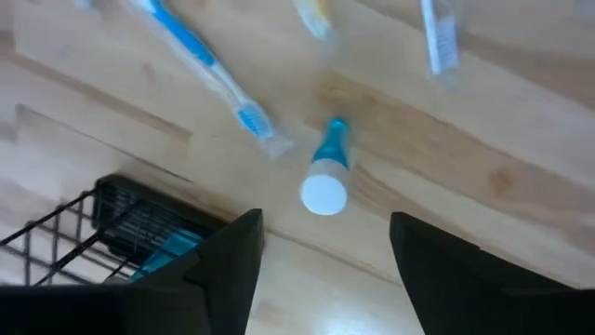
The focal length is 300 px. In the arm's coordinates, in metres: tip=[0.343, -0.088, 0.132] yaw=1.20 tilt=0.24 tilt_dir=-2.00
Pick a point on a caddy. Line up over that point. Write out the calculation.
Caddy: pixel (112, 232)
Spot straight below the gripper: (338, 191)
Gap right in the image ≈ -0.215 m
Gap up in the image ≈ -0.089 m
Image right, in the arm's axes = (cos(yaw), sin(yaw)) = (cos(1.20), sin(1.20)) = (0.362, 0.932)
Image up, in the arm's axes = (-sin(yaw), cos(yaw)) = (-0.932, 0.362)
Move = gap right × image right + gap up × image up = -0.215 × (0.362, 0.932) + (-0.089) × (-0.932, 0.362) = (0.005, -0.233) m
Target = tip + move = (0.343, -0.088) + (0.005, -0.233) = (0.348, -0.321) m
Length of the move = √(0.005² + (-0.233)²) = 0.233 m
Lined up before the move (within 0.02 m)? 0.233 ≥ 0.02, so no
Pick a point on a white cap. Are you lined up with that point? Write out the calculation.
White cap: pixel (326, 181)
Spot straight below the gripper: (338, 191)
Gap right in the image ≈ -0.005 m
Gap up in the image ≈ 0.005 m
Image right, in the arm's axes = (cos(yaw), sin(yaw)) = (cos(1.20), sin(1.20)) = (0.362, 0.932)
Image up, in the arm's axes = (-sin(yaw), cos(yaw)) = (-0.932, 0.362)
Move = gap right × image right + gap up × image up = -0.005 × (0.362, 0.932) + 0.005 × (-0.932, 0.362) = (-0.006, -0.003) m
Target = tip + move = (0.343, -0.088) + (-0.006, -0.003) = (0.337, -0.091) m
Length of the move = √((-0.006)² + (-0.003)²) = 0.007 m
Lined up (within 0.02 m)? 0.007 < 0.02, so yes
